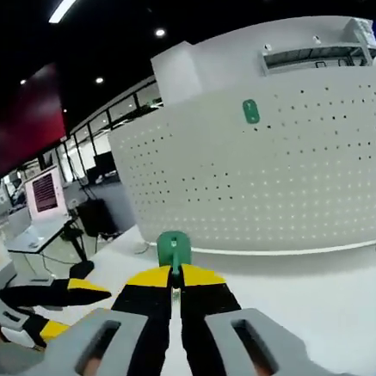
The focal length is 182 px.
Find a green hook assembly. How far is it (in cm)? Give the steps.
Pixel: (175, 247)
Opposite edges: (157, 253), (191, 253)
Span in the image = 191 - 157 = 34 px
Physical span ~ 2.5 cm
Depth = focal length * physical span / span in the image = 182 * 2.5 / 34 = 13.4 cm
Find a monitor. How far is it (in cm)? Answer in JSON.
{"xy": [46, 194], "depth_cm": 69.6}
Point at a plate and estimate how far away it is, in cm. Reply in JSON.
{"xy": [268, 175], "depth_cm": 31.2}
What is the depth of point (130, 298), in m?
0.065
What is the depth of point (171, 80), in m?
2.566
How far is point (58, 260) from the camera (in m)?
2.034
